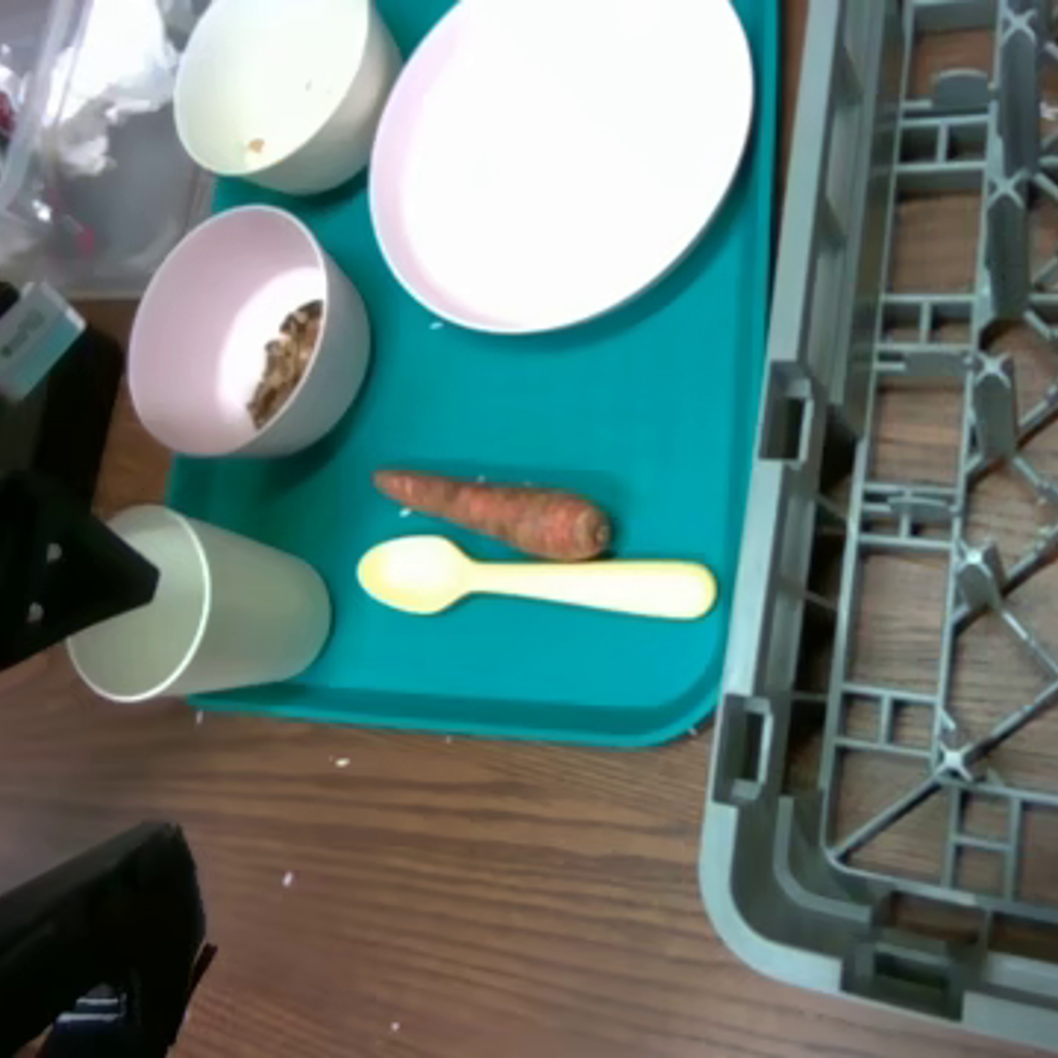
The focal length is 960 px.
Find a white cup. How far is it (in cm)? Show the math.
Location: (230, 630)
Edge pixels: (179, 695), (233, 536)
Size in the image = sqrt((233 - 179)^2 + (695 - 536)^2) = 168 px
True size: about 6.4 cm
Distance from the camera = focal length * true size / size in the image = 960 * 6.4 / 168 = 36.6 cm
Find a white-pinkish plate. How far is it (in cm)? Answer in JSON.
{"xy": [562, 133], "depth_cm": 43.5}
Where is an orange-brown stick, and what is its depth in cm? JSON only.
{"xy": [536, 518], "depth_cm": 37.7}
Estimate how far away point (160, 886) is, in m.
0.09
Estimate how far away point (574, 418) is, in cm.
40.8
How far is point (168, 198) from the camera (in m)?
0.53
